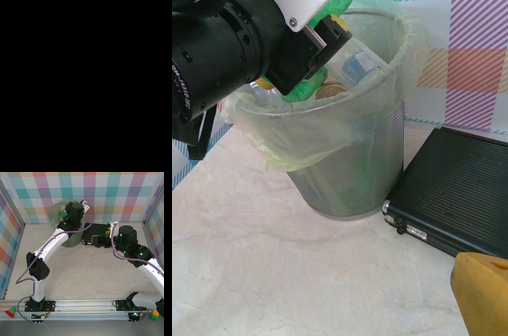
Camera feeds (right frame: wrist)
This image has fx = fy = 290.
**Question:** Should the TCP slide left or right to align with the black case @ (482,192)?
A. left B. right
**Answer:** B.

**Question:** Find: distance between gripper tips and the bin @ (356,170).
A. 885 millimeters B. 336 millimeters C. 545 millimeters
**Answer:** B.

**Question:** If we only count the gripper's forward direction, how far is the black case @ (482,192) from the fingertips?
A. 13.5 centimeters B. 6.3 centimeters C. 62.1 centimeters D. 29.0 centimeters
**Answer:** D.

